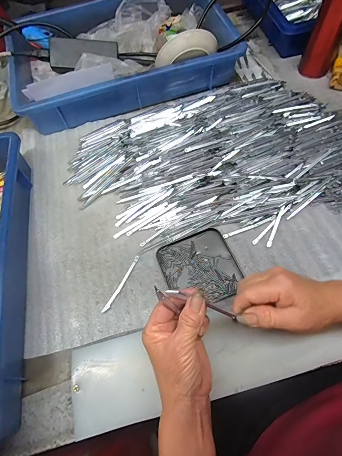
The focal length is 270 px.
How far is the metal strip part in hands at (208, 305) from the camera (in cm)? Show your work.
Endpoints: (167, 290), (236, 316)
True size ~ 7.4 cm
Apparent size = sqrt((236 - 167)**2 + (316 - 290)**2) = 74 px
Depth = focal length * true size / apparent size = 270 * 7.4 / 74 = 27.0 cm
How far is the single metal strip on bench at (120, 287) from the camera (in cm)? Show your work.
Endpoints: (139, 256), (103, 313)
True size ~ 9.4 cm
Apparent size = sqrt((139 - 103)**2 + (313 - 256)**2) = 67 px
Depth = focal length * true size / apparent size = 270 * 9.4 / 67 = 37.9 cm
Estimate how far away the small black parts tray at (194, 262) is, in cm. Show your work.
Endpoints: (159, 266), (239, 267)
True size ~ 11.2 cm
Apparent size = sqrt((239 - 159)**2 + (267 - 266)**2) = 80 px
Depth = focal length * true size / apparent size = 270 * 11.2 / 80 = 37.8 cm
